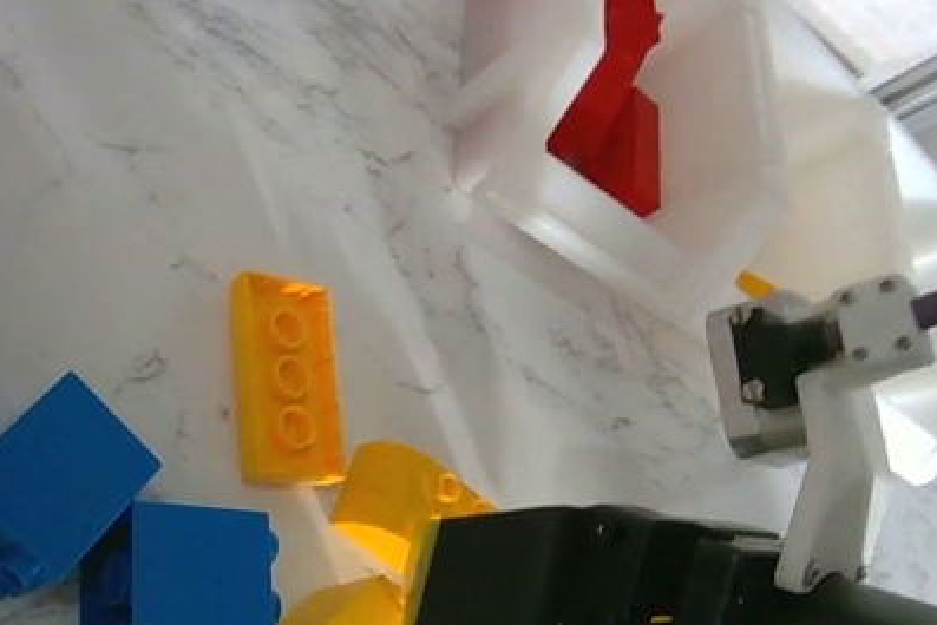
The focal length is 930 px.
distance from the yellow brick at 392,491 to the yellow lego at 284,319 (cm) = 6.3
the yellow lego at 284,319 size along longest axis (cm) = 6.6
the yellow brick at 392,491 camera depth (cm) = 28.6
